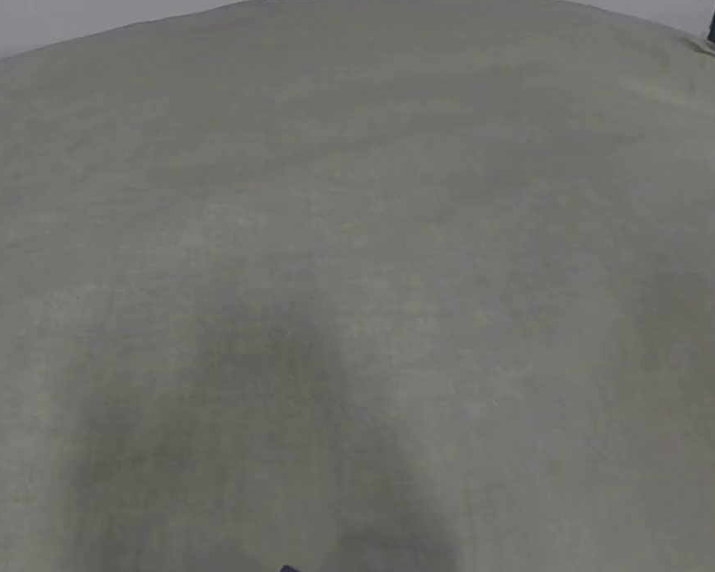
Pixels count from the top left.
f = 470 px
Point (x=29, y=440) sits 0.119 m from the camera.
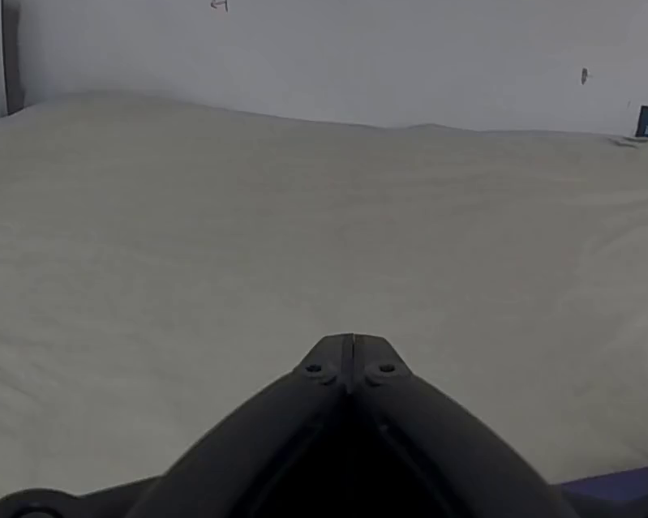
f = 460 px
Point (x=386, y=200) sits 0.684 m from the camera.
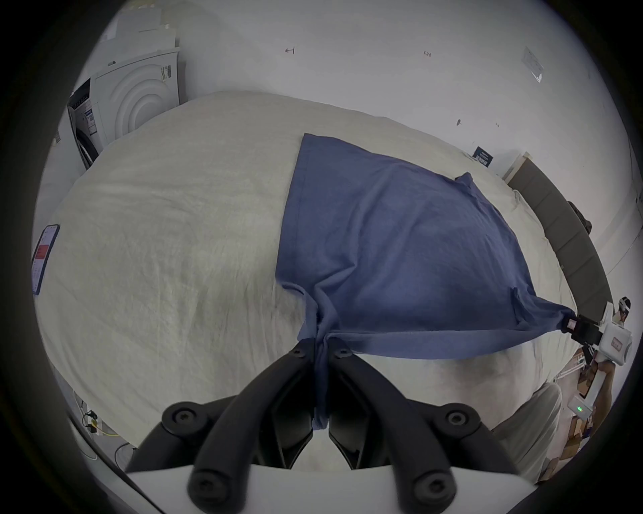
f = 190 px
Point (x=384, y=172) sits 0.367 m from the camera.
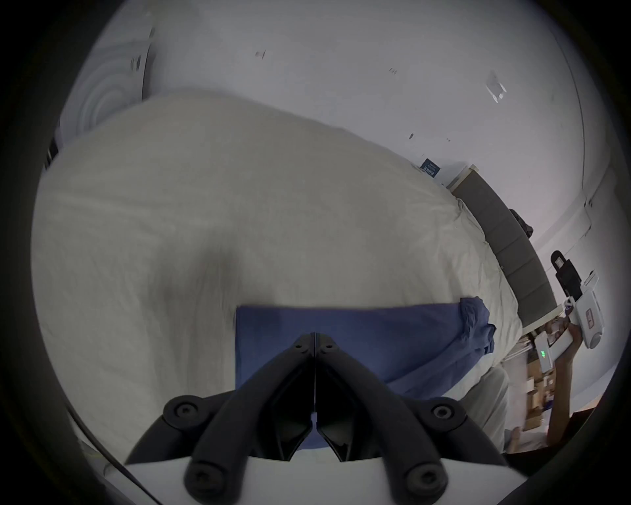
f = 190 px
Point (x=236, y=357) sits 0.162 m from the camera.
